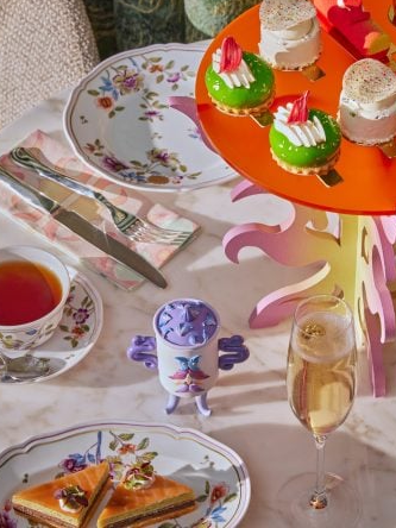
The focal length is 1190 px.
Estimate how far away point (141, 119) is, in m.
1.906
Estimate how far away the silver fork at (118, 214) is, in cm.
177.3
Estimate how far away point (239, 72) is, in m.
1.527
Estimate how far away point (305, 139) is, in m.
1.424
